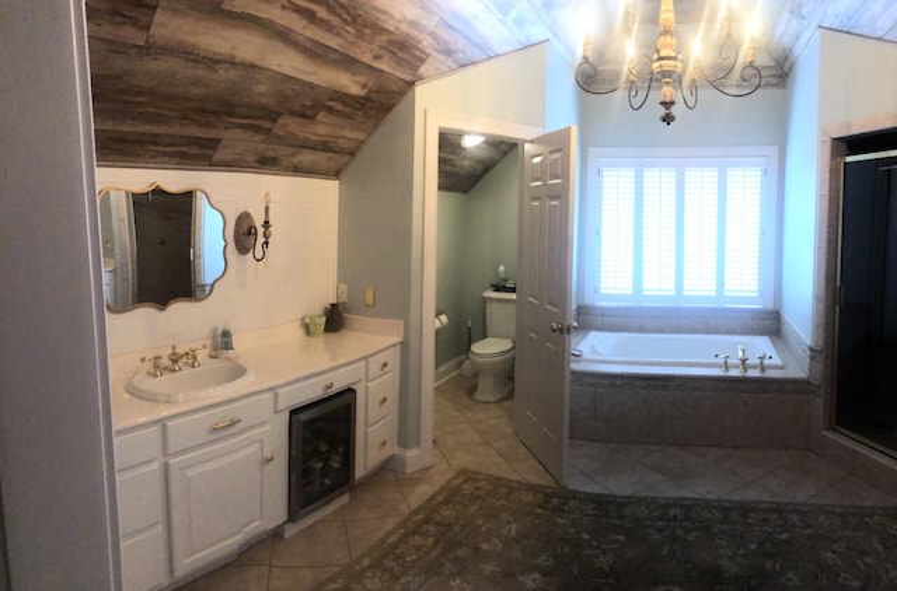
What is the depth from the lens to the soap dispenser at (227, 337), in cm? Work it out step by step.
Edge pixels: (226, 323), (226, 351)
Real span across the view ≈ 13.7 cm
Span in the image = 351 - 323 = 28 px
Focal length ≈ 620 px
Depth = focal length * real span / span in the image = 620 * 13.7 / 28 = 303.4 cm
